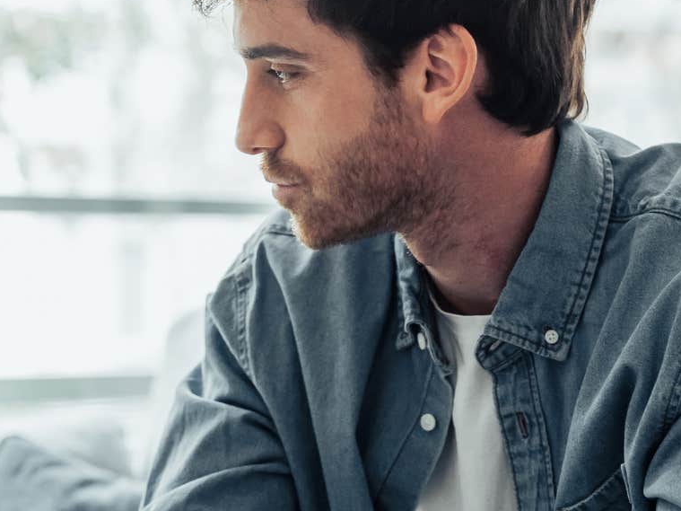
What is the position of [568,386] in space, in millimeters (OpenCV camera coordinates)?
(196, 113, 1286)

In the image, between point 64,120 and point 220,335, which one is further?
point 64,120

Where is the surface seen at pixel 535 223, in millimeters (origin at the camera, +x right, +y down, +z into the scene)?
(174, -29, 1345)

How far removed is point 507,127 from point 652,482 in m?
0.39

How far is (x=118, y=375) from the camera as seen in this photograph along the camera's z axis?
2.87m

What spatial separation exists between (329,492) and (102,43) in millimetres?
1573

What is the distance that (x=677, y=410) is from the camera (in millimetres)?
1158

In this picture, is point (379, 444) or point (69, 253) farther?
point (69, 253)

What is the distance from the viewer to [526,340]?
1297mm

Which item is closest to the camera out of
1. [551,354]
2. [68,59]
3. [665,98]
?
[551,354]

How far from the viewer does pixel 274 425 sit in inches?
54.9

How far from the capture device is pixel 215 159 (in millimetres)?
2924

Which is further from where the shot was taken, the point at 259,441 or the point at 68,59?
the point at 68,59

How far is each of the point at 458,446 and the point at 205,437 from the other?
9.2 inches

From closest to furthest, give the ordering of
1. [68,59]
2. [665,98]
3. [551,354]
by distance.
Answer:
[551,354] → [68,59] → [665,98]

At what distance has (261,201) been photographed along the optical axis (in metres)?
2.95

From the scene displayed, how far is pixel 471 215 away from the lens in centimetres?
137

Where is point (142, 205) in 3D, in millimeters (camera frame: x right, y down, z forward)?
(-382, -97, 2847)

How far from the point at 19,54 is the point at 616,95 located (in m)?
1.53

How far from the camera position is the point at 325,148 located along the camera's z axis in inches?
52.6

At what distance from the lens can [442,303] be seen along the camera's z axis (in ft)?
4.68

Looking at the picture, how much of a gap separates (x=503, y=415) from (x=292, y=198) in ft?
0.89

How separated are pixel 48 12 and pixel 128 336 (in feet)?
2.10
